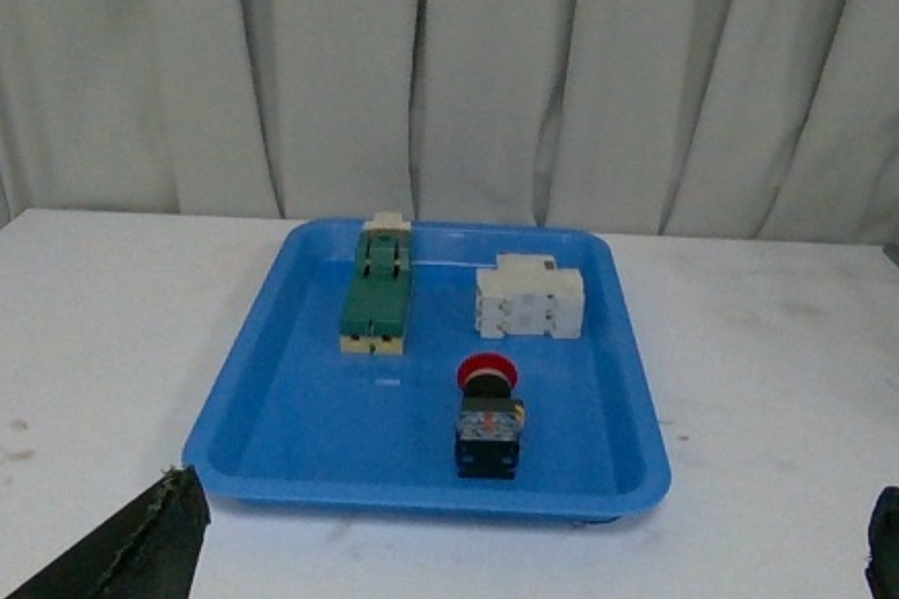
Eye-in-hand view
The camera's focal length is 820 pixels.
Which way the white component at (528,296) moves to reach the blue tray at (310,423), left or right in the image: left.
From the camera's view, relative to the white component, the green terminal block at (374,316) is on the left.
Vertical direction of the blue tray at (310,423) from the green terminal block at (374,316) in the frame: down
